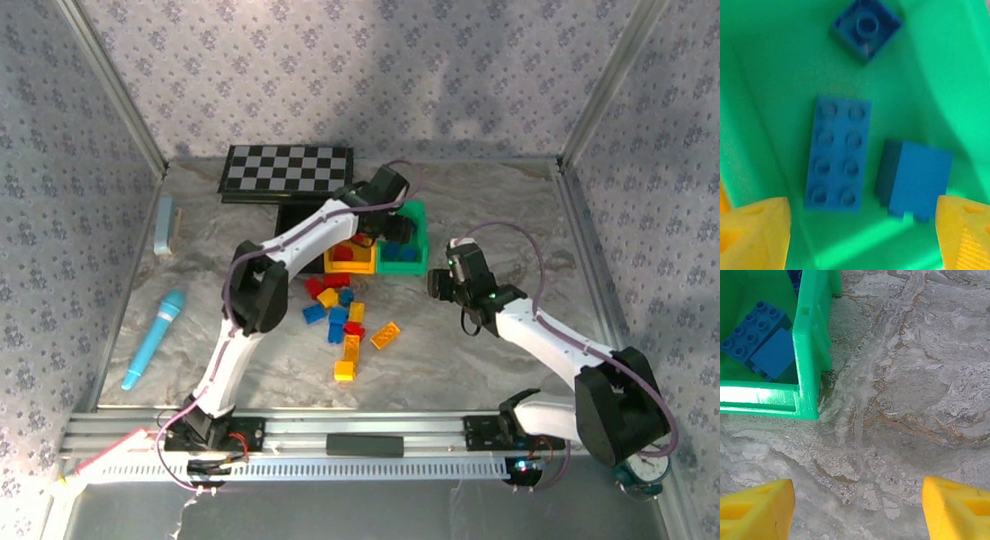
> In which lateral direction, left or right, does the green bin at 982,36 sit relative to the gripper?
Hmm, right.
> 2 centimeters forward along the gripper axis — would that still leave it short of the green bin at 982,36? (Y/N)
Y.
